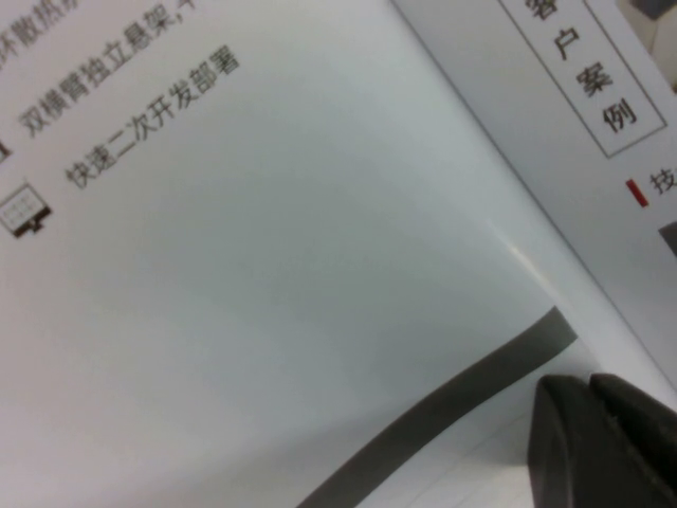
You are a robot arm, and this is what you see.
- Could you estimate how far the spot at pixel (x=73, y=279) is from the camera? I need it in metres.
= 0.145
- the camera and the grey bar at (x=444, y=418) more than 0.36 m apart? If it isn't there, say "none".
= no
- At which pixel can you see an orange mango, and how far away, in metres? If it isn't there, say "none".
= none
